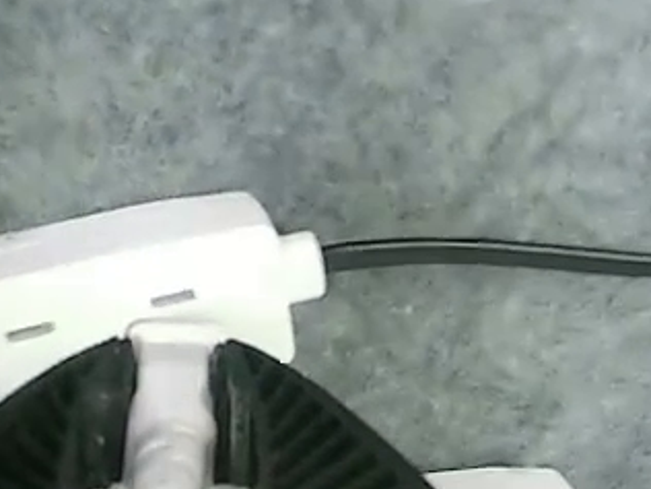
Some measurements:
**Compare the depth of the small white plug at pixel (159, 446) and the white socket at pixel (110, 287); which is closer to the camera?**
The small white plug

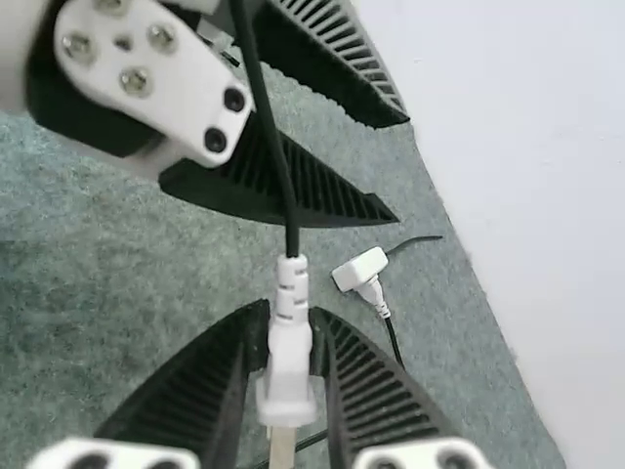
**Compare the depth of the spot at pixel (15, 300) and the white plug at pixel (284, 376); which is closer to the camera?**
The white plug at pixel (284, 376)

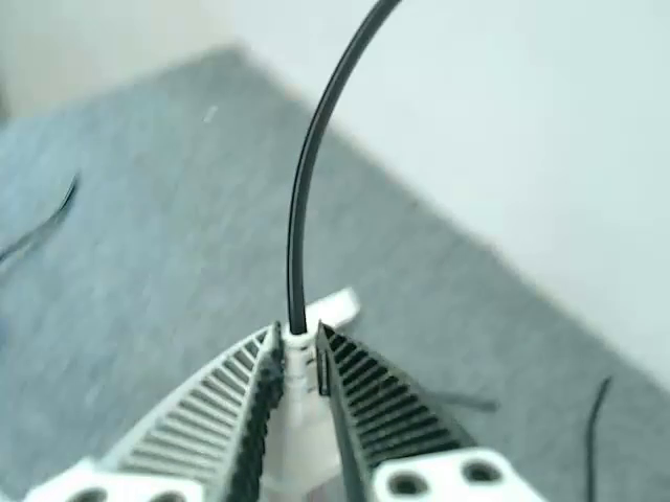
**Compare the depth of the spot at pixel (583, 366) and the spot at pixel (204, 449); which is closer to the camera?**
The spot at pixel (204, 449)

